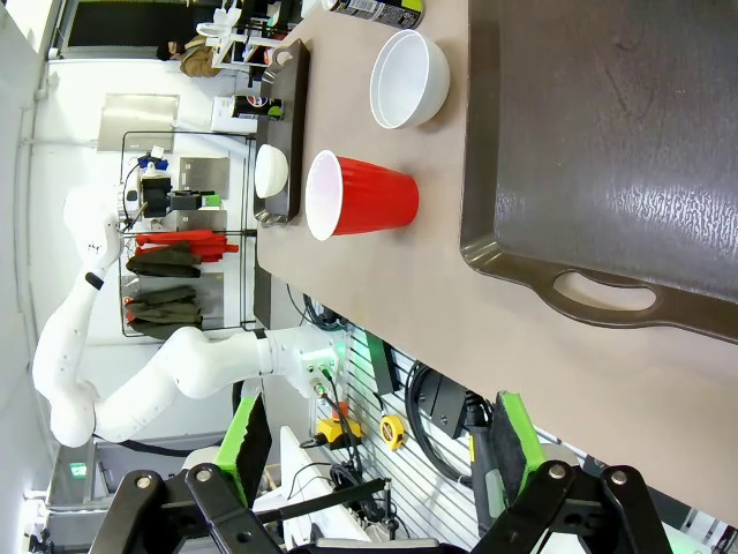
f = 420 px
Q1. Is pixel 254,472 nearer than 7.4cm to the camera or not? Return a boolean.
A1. false

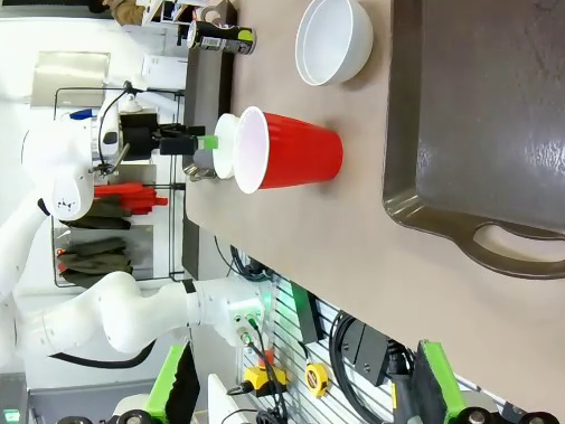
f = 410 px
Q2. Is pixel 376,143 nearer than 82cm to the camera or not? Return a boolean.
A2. true

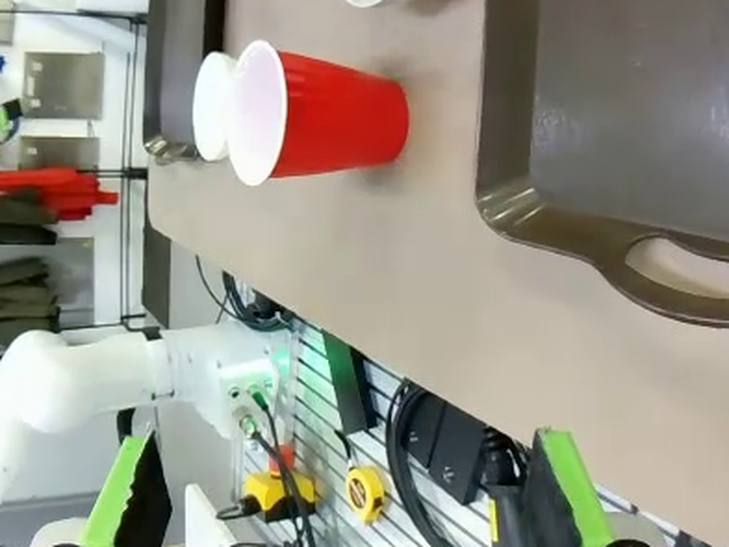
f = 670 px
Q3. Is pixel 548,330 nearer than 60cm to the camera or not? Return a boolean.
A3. true

